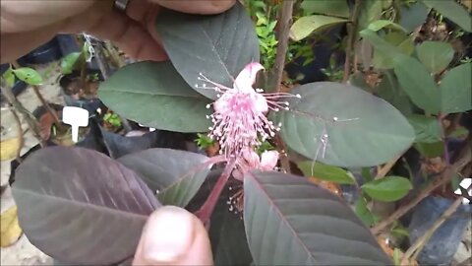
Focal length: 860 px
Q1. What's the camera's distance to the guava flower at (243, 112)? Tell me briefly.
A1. Somewhere near 20.3in.

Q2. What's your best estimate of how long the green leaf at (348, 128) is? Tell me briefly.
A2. Around 3.2in, longest side.

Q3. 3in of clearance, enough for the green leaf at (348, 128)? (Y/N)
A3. Y.

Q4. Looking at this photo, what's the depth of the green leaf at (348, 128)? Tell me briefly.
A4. Roughly 19.3in.

